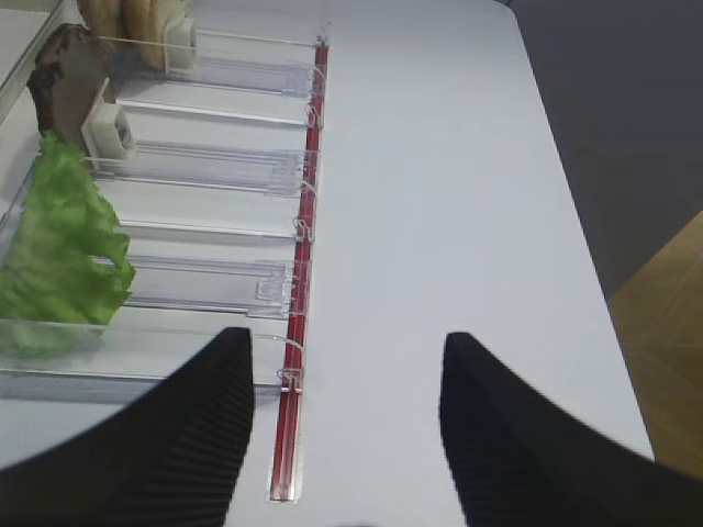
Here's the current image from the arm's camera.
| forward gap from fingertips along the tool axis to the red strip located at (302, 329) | 0.176 m. |
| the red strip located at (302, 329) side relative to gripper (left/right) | Left. |
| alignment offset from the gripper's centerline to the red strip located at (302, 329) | Left by 0.030 m, down by 0.096 m. |
